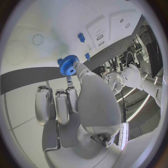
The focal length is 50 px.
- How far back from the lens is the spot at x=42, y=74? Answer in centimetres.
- Roughly 19.0 centimeters.
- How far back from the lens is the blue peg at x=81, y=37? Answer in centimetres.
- Roughly 10.1 centimeters.
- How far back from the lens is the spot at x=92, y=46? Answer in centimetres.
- Roughly 17.2 centimeters.
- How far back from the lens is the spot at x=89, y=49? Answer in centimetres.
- Roughly 15.7 centimeters.
